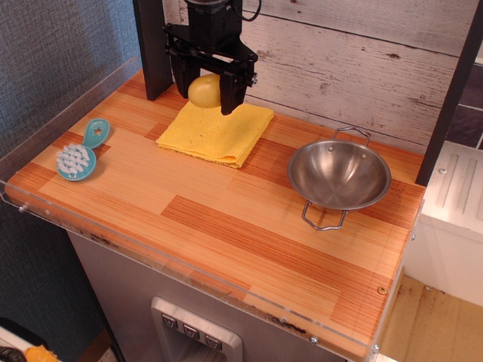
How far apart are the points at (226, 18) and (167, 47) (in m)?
0.076
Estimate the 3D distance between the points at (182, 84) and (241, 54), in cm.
8.1
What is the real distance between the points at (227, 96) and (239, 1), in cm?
8.4
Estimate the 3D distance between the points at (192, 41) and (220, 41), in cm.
2.7
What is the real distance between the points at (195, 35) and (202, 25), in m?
0.015
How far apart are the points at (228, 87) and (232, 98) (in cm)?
1.2
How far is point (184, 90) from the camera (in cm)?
46.2
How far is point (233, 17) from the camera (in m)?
0.411
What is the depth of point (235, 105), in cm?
45.5
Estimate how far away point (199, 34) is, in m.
0.405
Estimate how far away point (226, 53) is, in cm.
40.5
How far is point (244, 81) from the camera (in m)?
0.417
